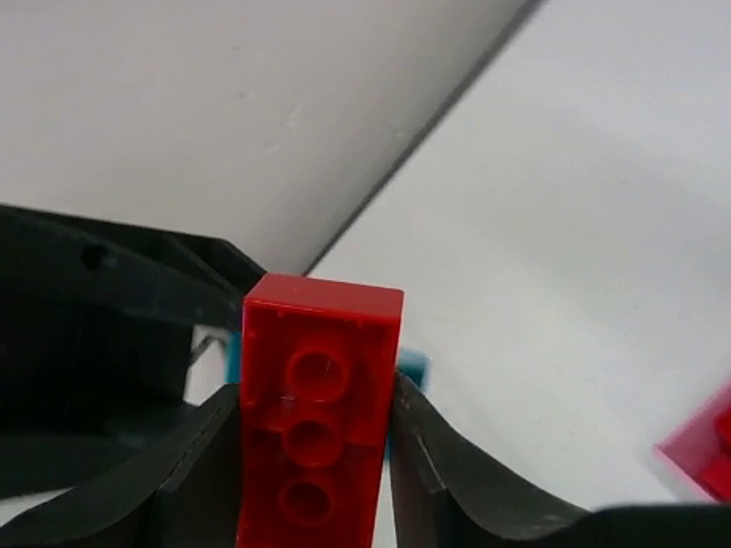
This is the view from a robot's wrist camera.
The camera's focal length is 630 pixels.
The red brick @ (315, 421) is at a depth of 13 centimetres.
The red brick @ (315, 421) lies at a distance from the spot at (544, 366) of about 39 centimetres.
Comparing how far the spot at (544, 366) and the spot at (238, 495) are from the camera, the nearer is the spot at (238, 495).
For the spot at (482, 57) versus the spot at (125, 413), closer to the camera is the spot at (125, 413).
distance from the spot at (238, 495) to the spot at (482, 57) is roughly 70 centimetres
